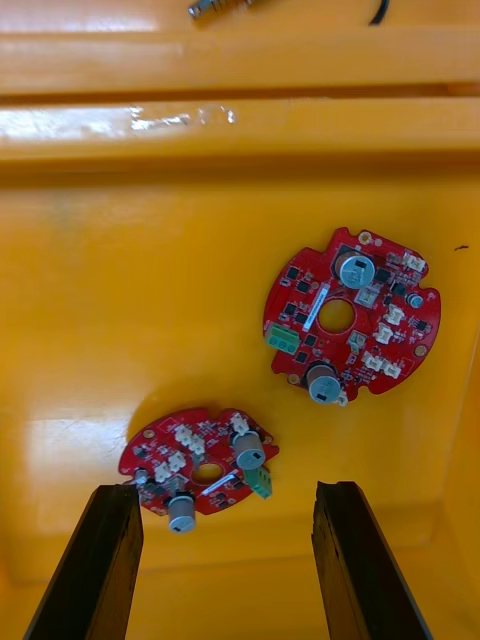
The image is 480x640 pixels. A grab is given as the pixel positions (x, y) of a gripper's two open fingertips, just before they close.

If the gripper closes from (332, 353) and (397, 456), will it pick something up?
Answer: No

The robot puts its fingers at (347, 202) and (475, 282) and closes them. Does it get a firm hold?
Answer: No

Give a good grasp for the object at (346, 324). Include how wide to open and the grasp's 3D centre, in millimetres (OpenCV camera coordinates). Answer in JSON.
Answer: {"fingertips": [[324, 237], [449, 318]], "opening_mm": 86, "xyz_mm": [83, -16, 204]}

